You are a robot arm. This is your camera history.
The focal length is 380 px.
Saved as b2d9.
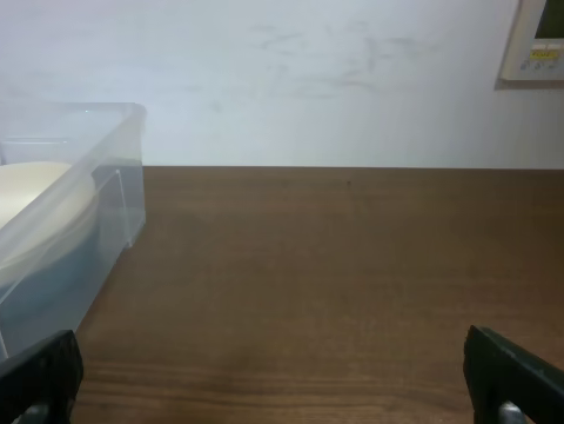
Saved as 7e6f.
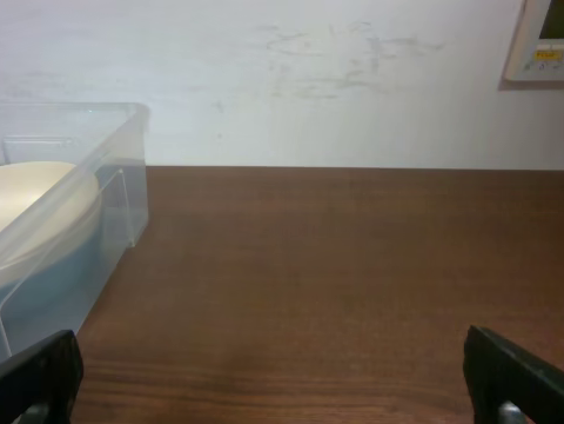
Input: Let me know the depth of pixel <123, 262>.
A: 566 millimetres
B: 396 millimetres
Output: B
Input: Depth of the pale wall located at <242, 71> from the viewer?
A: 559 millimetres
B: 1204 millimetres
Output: A
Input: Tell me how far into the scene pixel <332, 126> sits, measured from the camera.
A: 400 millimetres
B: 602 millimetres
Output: B
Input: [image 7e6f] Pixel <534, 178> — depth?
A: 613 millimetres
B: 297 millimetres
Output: A
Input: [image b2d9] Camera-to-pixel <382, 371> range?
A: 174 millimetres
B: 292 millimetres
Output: B
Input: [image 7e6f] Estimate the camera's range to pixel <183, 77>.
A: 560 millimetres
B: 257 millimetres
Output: A
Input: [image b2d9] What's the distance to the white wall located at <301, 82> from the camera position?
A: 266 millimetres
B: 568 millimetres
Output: B
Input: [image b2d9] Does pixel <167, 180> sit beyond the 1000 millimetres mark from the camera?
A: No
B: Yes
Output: A
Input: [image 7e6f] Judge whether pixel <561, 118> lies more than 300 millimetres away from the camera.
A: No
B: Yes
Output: B
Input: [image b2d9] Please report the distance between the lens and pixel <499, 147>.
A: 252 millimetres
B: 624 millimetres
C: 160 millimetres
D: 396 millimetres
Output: B
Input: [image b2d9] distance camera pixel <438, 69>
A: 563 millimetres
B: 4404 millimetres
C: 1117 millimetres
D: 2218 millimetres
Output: A
